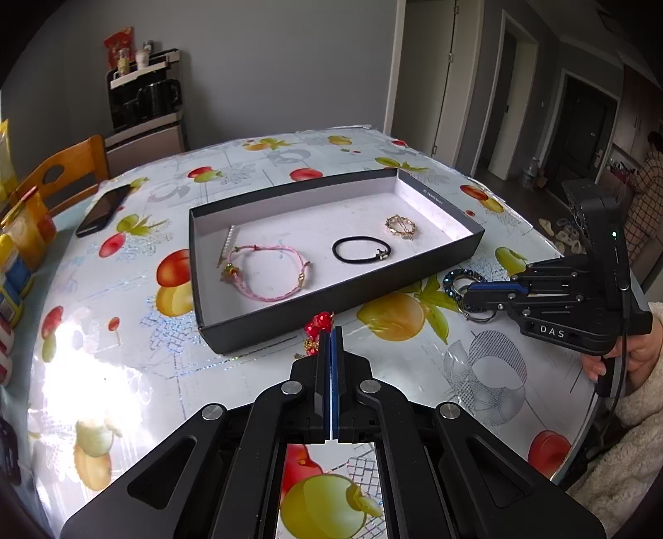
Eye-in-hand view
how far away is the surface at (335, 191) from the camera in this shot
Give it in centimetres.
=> That's 32.8 cm.
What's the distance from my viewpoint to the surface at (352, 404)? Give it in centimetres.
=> Somewhere near 7.6 cm.
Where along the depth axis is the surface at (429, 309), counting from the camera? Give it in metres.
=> 0.222 m or so.
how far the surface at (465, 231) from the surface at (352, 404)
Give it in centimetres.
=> I'd say 26.6 cm.
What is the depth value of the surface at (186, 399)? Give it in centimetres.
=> The camera is 14.9 cm from the surface at (186, 399).
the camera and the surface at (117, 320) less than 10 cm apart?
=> no
